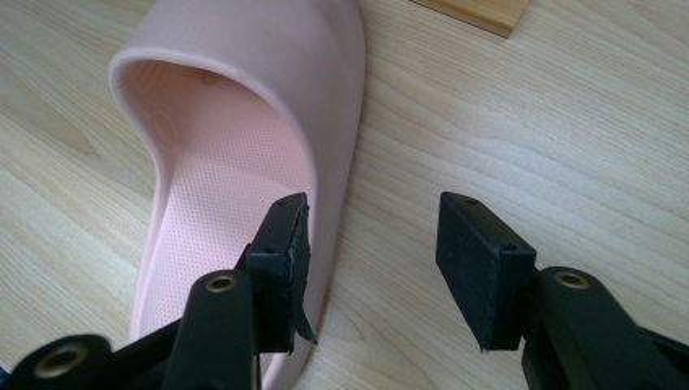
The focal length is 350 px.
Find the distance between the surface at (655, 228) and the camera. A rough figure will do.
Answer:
The surface at (655, 228) sits about 7 inches away.
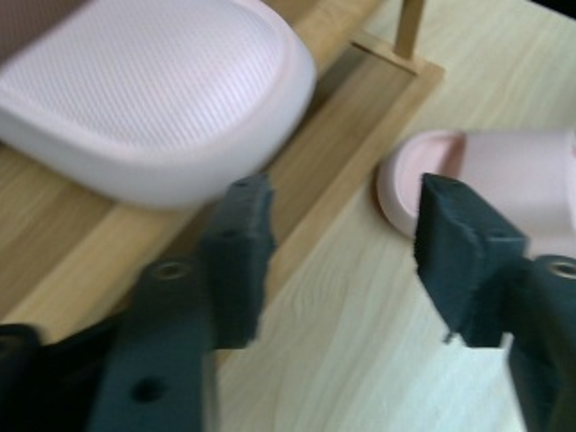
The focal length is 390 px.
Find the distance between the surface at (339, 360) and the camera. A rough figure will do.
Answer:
The surface at (339, 360) sits about 11 inches away.
